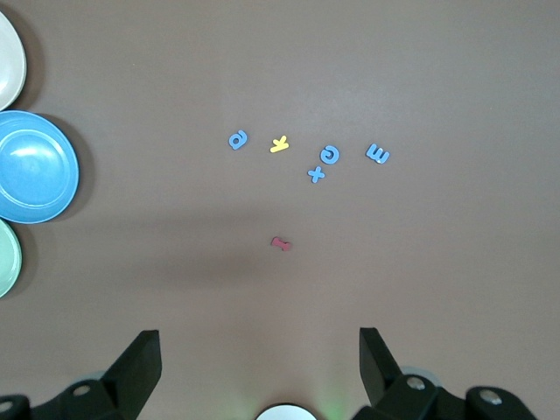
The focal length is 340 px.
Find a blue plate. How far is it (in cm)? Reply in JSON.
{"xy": [38, 157], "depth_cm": 60.6}
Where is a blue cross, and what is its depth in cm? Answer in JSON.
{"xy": [316, 174], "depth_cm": 61.1}
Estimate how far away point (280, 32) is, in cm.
57.1
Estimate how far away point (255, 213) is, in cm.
62.6
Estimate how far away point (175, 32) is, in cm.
57.2
